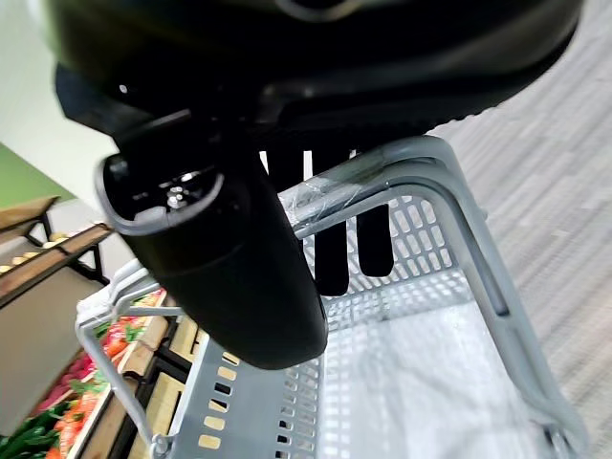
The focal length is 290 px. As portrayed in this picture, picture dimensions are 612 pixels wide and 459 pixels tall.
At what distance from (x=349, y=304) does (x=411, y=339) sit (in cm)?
9.5

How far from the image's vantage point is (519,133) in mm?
1149

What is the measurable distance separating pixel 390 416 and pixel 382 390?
0.084 ft

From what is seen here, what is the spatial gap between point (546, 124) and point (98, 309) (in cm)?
144.2

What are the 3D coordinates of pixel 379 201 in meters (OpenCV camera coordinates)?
(0.022, -0.011, 0.085)

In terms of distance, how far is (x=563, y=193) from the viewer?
2.767 ft

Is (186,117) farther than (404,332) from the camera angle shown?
No

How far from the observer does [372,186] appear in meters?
0.084

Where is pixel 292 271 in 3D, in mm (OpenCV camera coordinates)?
(-3, 8, 68)

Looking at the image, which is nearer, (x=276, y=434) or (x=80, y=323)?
(x=80, y=323)

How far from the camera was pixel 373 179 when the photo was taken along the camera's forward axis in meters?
0.083

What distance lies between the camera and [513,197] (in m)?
0.965

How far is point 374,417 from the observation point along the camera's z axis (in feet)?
1.006

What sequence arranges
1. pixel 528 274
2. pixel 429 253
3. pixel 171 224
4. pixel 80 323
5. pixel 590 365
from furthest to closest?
pixel 528 274
pixel 590 365
pixel 429 253
pixel 80 323
pixel 171 224

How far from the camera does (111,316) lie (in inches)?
6.33

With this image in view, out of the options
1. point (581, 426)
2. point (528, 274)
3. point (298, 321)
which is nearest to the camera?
point (298, 321)

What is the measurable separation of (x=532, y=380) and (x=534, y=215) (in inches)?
38.60

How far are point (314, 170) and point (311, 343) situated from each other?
0.056m

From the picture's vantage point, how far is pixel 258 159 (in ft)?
0.199

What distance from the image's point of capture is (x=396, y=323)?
0.353 metres

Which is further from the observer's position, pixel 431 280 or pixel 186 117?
pixel 431 280

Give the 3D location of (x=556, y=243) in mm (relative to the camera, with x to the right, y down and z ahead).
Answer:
(672, 12, 769)

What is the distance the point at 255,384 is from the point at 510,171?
3.848ft
